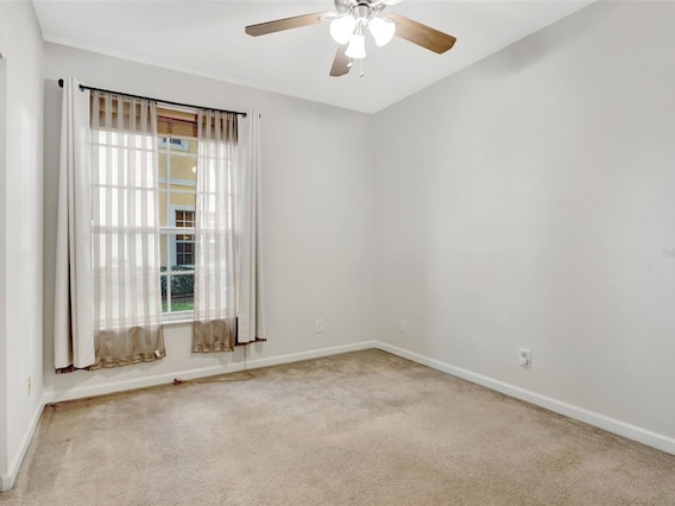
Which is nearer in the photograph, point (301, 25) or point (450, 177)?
point (301, 25)

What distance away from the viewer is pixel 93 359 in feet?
9.30

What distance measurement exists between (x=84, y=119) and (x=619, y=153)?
11.8 feet

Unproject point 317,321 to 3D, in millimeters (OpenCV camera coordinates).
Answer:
(-208, 708, 4065)

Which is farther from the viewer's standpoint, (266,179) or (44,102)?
(266,179)

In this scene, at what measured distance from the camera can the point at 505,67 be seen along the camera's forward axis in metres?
3.07

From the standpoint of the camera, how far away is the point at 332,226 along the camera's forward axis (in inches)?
164

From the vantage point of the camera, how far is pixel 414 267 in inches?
154

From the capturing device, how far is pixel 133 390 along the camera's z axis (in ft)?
10.0

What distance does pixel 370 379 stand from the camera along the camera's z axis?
337 centimetres

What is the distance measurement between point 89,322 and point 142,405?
0.72 meters

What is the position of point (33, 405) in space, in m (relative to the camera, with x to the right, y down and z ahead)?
(-1.91, 0.96, 2.40)

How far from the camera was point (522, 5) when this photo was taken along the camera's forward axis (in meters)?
2.53

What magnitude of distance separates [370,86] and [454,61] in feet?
2.62

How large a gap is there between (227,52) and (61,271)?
206 cm

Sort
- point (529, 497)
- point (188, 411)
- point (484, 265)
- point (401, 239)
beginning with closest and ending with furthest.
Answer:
point (529, 497) < point (188, 411) < point (484, 265) < point (401, 239)

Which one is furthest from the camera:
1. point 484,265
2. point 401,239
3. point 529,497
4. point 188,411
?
point 401,239

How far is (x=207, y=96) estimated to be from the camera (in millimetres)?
3426

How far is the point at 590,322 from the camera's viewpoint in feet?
8.42

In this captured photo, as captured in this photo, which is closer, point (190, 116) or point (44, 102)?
point (44, 102)

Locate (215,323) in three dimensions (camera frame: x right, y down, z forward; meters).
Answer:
(-1.07, 0.62, 3.42)

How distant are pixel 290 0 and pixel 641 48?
6.80 ft

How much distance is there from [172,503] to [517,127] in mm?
3178
